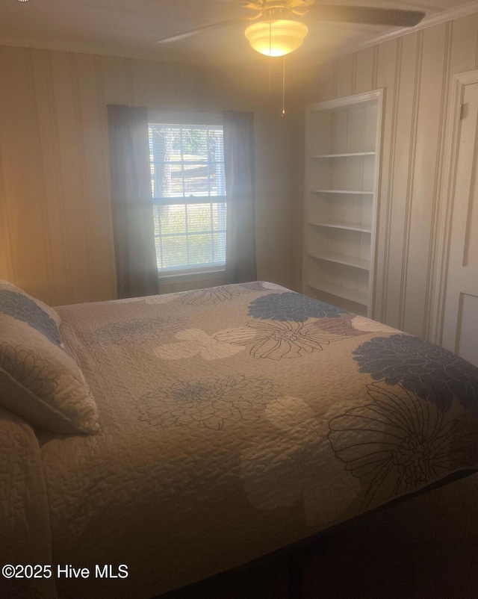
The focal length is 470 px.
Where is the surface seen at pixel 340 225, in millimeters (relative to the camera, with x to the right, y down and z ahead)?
(893, -656, 4121)

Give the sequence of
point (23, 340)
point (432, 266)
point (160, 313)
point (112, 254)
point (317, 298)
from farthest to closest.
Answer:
point (317, 298) → point (112, 254) → point (432, 266) → point (160, 313) → point (23, 340)

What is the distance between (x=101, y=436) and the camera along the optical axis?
4.45ft

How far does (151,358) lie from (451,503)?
147cm

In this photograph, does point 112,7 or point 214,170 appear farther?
point 214,170

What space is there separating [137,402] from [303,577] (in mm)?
851

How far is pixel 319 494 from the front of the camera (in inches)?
55.8

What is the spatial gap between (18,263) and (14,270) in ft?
0.21

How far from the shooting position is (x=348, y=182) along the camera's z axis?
4.14m

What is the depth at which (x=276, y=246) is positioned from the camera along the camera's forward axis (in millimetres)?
4590

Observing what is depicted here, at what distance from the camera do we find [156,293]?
3.97 metres

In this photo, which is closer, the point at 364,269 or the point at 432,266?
the point at 432,266

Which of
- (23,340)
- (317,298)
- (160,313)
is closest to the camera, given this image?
(23,340)

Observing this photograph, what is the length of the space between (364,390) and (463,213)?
1.95m

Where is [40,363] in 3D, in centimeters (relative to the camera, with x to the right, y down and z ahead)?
(-58, 19, 137)

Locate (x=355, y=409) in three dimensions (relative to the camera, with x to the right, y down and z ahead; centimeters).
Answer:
(39, 36, 154)

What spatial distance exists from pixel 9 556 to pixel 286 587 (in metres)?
0.99

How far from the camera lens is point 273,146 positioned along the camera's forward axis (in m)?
4.36

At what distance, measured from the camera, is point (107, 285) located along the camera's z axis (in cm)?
390

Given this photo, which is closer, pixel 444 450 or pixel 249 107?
pixel 444 450

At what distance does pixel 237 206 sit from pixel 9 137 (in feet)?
6.14

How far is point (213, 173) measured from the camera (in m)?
4.17

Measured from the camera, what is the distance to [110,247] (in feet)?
12.6
